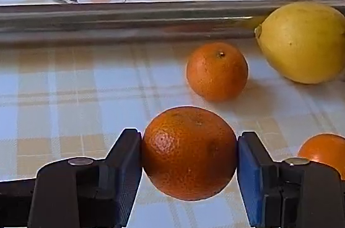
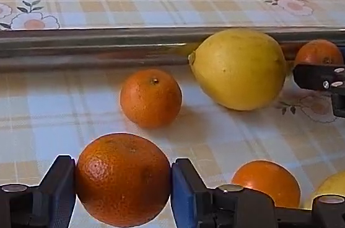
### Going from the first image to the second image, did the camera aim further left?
no

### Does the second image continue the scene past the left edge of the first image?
no

